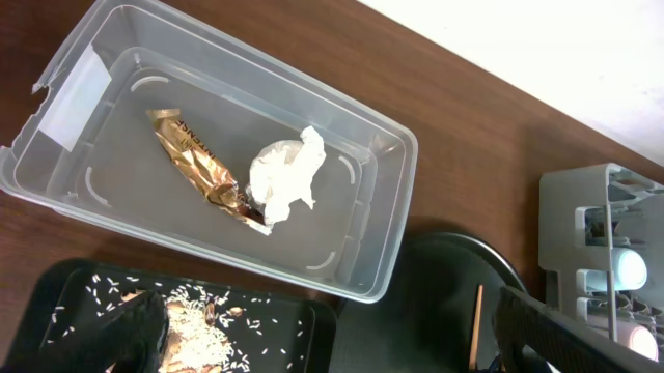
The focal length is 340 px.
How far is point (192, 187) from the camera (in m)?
0.360
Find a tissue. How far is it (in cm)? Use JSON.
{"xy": [286, 164], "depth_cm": 36.2}
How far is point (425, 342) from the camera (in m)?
0.444
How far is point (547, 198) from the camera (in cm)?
57.2
